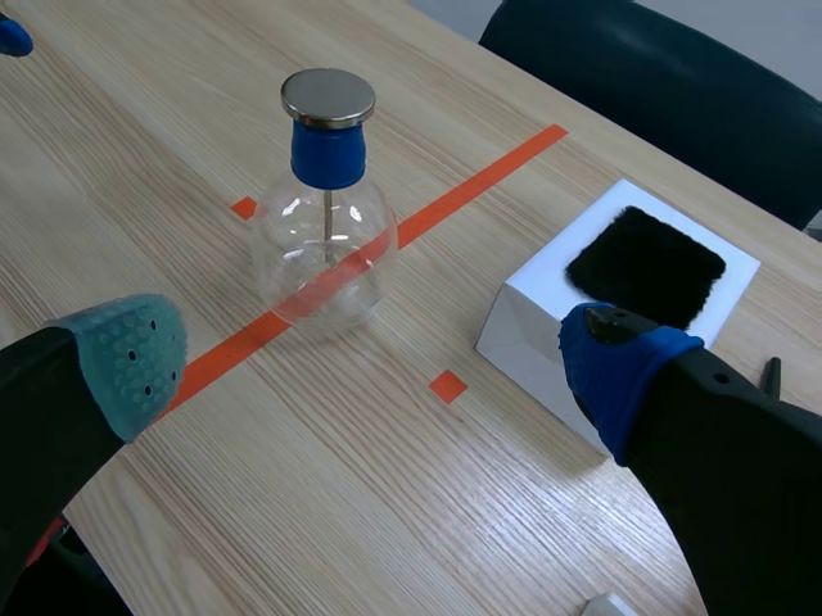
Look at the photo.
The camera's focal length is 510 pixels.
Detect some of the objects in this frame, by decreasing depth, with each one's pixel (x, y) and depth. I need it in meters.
1. black chair: [726, 116]; 0.544 m
2. black pen: [771, 377]; 0.372 m
3. white box: [519, 336]; 0.317 m
4. clear glass bottle: [325, 236]; 0.283 m

